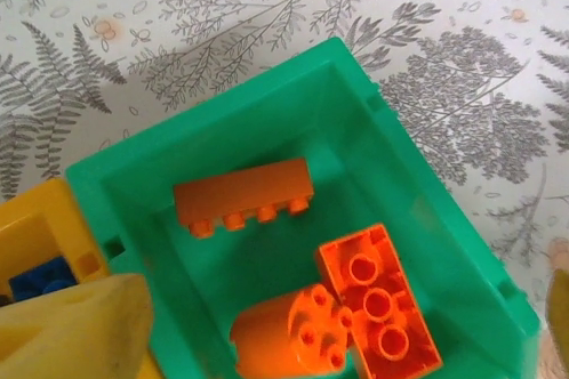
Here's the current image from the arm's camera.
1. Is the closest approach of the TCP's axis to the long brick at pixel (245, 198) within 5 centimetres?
no
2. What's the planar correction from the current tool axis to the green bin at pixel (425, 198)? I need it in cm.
3.2 right / 3.0 down
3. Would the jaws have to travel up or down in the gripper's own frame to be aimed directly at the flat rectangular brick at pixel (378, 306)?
down
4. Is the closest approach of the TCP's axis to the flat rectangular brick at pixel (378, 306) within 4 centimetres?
no
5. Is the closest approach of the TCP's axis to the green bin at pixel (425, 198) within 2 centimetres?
no
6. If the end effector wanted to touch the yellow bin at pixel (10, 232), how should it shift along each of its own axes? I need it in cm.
11.8 left / 2.8 down / 5.4 forward
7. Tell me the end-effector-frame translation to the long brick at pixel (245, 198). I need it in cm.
4.6 left / 4.8 down / 10.3 forward
